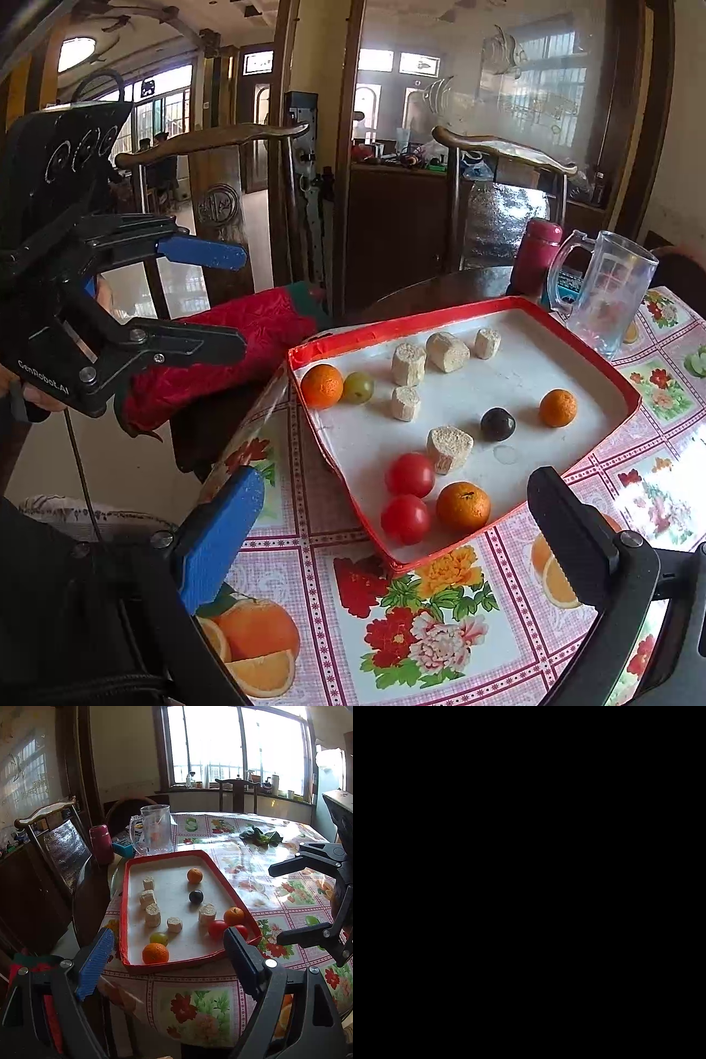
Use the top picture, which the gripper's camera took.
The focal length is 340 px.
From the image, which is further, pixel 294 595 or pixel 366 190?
pixel 366 190

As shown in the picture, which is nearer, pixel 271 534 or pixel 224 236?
pixel 271 534

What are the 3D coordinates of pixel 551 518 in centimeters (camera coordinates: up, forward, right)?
(-4.9, 7.7, 5.8)

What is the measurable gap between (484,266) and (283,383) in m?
0.648

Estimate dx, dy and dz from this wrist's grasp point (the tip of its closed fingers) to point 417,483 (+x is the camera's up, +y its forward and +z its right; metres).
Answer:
(-0.037, 0.069, 0.023)

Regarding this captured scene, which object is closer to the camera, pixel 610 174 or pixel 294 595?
pixel 294 595

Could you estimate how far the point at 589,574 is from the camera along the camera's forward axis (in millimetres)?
53

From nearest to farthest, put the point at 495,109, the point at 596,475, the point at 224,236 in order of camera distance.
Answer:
the point at 596,475 → the point at 224,236 → the point at 495,109

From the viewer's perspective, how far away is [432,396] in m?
0.286

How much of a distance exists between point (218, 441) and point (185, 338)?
50.8 cm

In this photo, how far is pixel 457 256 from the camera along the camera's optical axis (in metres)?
0.763

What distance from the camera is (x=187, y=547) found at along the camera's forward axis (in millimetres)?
65

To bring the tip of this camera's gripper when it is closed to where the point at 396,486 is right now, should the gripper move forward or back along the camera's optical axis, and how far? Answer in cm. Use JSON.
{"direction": "forward", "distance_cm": 7.3}

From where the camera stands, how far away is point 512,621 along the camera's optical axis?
0.135 metres

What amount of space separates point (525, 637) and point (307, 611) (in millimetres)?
134

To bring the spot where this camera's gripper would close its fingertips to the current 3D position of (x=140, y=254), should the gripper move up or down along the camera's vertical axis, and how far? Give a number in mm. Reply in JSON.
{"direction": "up", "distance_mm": 105}

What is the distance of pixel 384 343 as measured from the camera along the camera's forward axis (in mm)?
331

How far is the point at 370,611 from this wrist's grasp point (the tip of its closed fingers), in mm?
108

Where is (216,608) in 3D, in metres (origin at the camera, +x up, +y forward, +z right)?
(-0.150, 0.145, -0.089)

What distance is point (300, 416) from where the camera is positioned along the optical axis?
0.887 feet

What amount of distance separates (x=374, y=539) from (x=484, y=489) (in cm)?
9.9

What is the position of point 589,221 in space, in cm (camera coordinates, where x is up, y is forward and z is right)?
(64.8, 118.3, 107.7)

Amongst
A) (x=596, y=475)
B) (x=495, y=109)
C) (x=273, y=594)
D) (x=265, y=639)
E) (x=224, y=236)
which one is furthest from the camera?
(x=495, y=109)

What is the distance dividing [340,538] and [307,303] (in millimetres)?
642

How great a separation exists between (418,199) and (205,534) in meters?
1.257

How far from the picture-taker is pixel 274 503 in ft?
0.680

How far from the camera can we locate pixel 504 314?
382mm
